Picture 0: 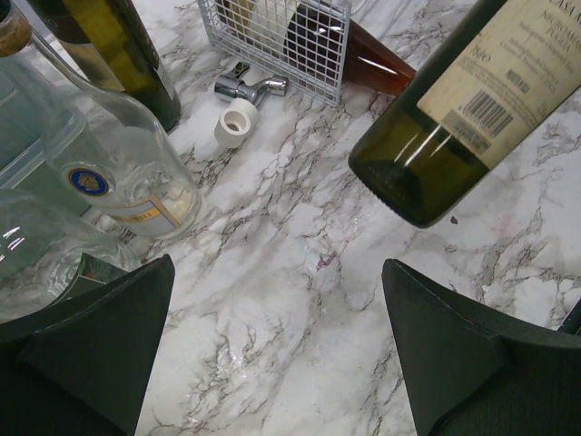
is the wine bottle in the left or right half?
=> Right.
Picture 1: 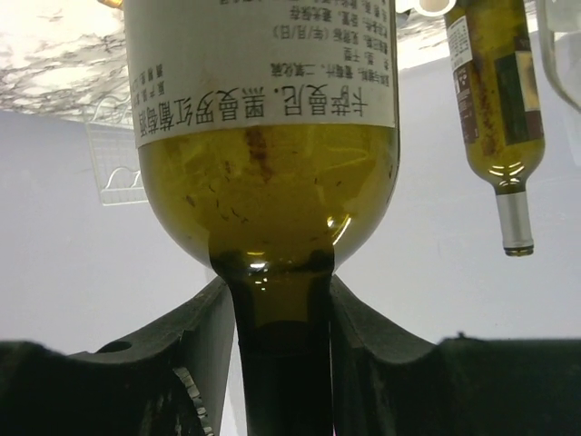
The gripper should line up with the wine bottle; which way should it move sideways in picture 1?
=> Right.
